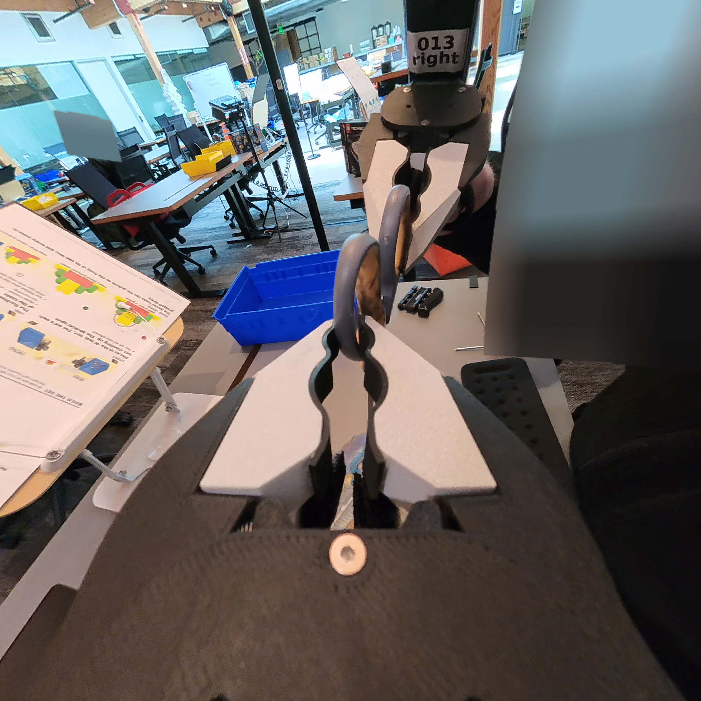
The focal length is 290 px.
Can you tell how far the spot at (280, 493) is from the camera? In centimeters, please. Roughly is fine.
7
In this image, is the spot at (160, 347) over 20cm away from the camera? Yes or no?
yes
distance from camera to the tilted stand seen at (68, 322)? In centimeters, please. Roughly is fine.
42
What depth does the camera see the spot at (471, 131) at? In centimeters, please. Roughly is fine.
21
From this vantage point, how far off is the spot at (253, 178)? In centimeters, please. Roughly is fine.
302
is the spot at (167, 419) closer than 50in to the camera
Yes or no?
yes
